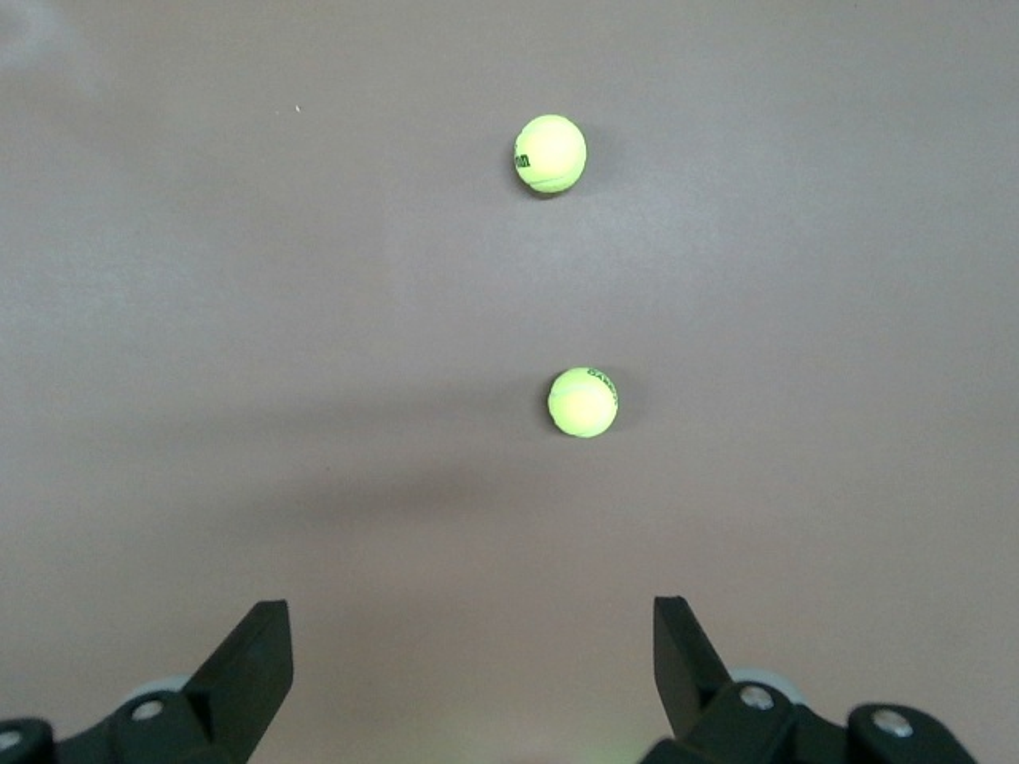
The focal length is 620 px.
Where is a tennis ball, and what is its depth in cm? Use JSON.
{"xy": [550, 152], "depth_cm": 54.8}
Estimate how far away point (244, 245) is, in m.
0.626
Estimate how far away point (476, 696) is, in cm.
69.4
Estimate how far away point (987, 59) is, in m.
0.579
